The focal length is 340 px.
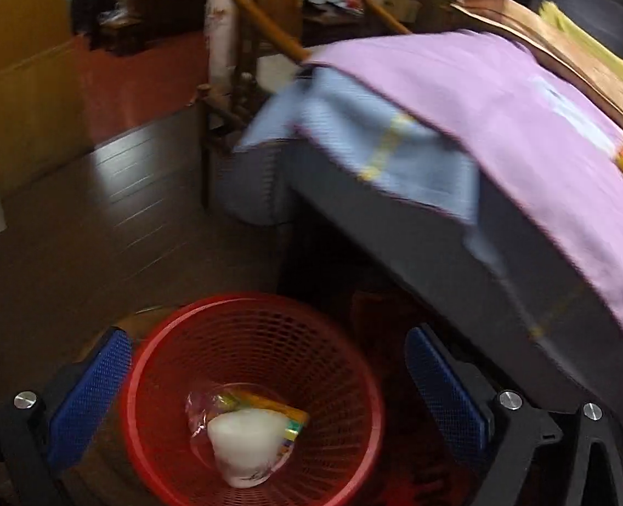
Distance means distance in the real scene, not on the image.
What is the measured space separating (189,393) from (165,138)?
1294 mm

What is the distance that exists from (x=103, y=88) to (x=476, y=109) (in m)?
2.27

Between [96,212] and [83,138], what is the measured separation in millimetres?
510

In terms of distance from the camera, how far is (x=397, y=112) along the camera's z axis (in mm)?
165

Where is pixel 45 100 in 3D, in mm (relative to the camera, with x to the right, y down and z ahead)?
(-1047, -606, 934)

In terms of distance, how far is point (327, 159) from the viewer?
0.725ft

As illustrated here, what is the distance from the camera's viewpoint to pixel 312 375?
0.33m

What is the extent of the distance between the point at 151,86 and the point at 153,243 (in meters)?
1.36

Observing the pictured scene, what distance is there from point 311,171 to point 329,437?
24.2 centimetres

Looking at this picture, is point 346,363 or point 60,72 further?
point 60,72

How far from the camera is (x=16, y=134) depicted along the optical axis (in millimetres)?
897

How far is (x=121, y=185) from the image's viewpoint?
3.548 feet

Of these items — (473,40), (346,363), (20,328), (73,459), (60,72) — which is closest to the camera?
(73,459)

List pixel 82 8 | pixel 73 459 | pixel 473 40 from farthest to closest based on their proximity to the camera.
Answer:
pixel 82 8, pixel 473 40, pixel 73 459

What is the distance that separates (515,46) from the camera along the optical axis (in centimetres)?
50.5

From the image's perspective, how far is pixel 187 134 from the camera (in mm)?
1353

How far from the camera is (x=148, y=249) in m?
0.94

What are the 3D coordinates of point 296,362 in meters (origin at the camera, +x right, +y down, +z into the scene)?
(-0.013, 0.111, 0.330)

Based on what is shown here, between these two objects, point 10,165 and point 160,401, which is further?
point 10,165

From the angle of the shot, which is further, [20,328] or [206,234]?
[206,234]

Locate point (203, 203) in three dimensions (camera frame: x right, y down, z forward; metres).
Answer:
(-0.354, -0.164, 1.063)

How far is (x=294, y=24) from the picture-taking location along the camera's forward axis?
2.737 ft

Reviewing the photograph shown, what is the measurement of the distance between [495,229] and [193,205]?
1061 mm
